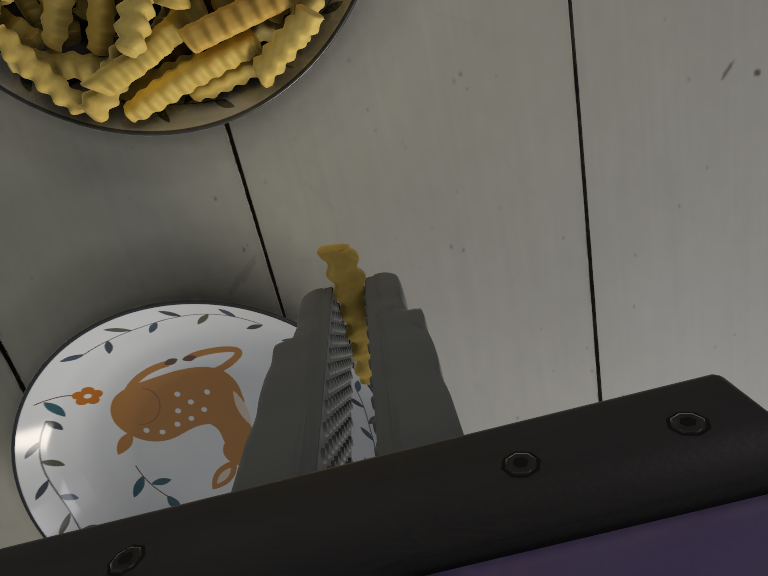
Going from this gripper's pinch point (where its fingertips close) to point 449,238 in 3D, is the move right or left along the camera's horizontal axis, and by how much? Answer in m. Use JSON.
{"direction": "right", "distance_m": 0.044}

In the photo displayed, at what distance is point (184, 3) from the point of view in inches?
8.07

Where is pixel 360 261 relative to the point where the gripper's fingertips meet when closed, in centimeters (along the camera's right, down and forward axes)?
(-0.4, -2.3, 10.9)

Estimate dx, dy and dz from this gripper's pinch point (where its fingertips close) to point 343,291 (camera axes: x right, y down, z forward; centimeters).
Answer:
(-0.4, -0.7, -1.1)

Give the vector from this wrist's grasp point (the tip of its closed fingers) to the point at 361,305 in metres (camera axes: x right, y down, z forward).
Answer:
(0.002, -0.003, -0.009)

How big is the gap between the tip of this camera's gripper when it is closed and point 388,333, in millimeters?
52

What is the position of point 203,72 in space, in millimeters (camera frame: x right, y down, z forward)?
(-74, -88, 221)

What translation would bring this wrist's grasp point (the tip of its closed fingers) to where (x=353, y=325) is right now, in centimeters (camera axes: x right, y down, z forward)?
(-0.1, 0.4, -0.7)

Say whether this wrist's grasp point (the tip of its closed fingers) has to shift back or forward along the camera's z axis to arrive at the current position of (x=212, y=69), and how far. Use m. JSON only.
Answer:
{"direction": "forward", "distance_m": 0.035}

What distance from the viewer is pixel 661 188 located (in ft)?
0.957

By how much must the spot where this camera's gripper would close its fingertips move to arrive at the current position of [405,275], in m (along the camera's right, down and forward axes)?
(0.021, -0.015, 0.114)

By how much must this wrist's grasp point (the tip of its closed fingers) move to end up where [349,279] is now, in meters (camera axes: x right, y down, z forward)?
(-0.002, -0.011, -0.013)

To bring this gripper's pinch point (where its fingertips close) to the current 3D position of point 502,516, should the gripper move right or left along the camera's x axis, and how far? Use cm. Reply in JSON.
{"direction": "right", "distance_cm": 2.2}

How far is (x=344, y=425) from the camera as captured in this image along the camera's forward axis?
0.130 metres

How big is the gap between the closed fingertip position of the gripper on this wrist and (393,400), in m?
0.081

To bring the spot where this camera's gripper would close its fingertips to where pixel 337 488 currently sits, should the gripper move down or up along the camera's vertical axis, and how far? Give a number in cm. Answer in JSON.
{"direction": "down", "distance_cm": 1.7}

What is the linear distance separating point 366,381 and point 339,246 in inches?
1.88

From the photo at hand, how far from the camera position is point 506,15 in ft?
0.847
